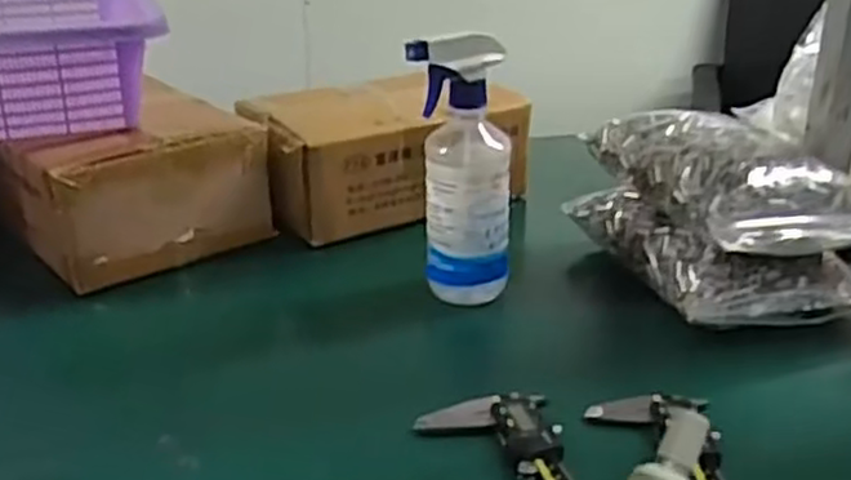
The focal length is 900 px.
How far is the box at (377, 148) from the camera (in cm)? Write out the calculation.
Endpoints: (268, 173), (530, 132)
True size ≈ 27.7 cm
Apparent size = √((530 − 268)² + (173 − 132)²) = 265 px
Depth = focal length × true size / apparent size = 900 × 27.7 / 265 = 94.1 cm
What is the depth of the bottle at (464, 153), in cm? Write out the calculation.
Endpoints: (452, 34), (478, 304)
True size ≈ 21.9 cm
Apparent size = √((478 − 452)² + (304 − 34)²) = 271 px
Depth = focal length × true size / apparent size = 900 × 21.9 / 271 = 72.7 cm
